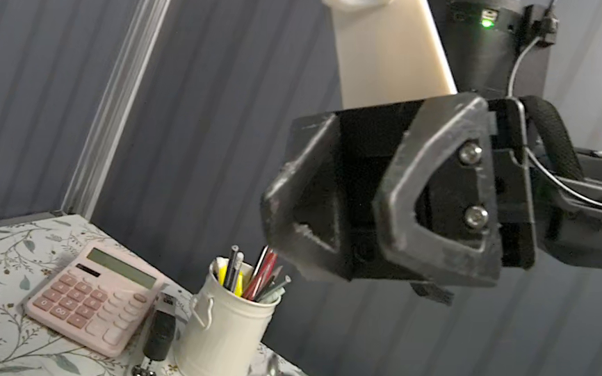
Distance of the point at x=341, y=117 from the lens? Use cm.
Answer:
The point at x=341, y=117 sits about 20.6 cm away.
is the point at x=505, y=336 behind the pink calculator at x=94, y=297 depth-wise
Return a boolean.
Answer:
true
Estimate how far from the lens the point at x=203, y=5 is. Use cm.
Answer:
75.3 cm or so.
